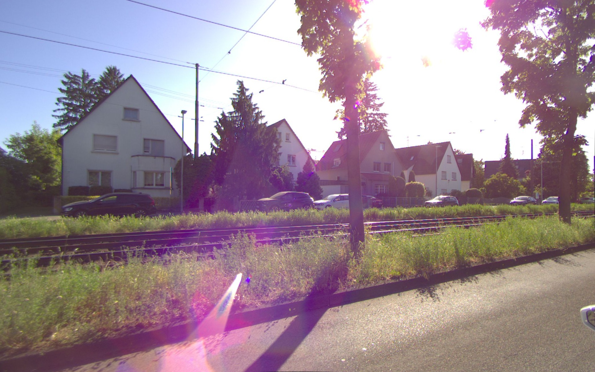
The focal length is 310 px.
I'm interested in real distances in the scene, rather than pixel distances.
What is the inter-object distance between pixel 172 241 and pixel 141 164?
19009mm

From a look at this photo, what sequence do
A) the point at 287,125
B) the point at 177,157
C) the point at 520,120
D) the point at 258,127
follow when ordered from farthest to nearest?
the point at 287,125
the point at 258,127
the point at 177,157
the point at 520,120

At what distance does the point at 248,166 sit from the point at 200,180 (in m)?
4.95

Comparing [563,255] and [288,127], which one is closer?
[563,255]

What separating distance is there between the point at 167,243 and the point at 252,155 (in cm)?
1772

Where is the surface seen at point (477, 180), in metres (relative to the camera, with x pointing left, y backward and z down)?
(-35.49, -61.03, -1.54)

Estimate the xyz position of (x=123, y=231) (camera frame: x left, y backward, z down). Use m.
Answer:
(6.11, -10.56, 1.45)

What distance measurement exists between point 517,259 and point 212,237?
27.1ft

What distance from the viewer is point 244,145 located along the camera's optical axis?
1058 inches

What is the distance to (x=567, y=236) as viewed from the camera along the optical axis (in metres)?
8.73

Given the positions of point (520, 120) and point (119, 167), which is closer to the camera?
point (520, 120)

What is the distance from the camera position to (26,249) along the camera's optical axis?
758cm

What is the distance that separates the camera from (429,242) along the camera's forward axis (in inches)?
230

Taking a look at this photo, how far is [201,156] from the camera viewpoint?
76.0ft

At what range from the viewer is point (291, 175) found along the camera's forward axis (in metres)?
34.4

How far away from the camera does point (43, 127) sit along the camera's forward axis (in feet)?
122

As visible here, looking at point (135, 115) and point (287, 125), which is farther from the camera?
point (287, 125)

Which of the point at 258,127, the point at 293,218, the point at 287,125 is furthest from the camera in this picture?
the point at 287,125

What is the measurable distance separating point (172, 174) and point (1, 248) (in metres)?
16.1

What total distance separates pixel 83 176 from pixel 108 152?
8.57 feet

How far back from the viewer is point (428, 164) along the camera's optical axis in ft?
160

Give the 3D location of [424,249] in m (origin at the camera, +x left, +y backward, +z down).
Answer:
(-2.28, -5.58, 1.08)

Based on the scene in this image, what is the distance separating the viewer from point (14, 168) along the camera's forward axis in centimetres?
2158
